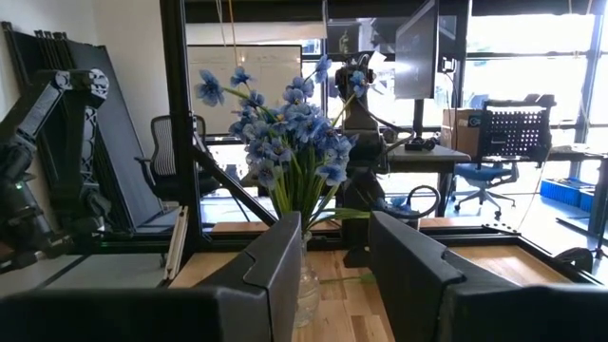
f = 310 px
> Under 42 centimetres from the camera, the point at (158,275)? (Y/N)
N.
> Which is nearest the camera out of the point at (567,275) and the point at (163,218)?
The point at (567,275).
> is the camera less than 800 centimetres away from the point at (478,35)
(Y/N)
Y.
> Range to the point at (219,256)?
Approximately 65.7 centimetres.
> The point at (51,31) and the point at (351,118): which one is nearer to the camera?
The point at (351,118).
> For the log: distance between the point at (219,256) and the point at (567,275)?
Approximately 67.0 centimetres.
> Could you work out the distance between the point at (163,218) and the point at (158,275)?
Approximately 290.8 centimetres.
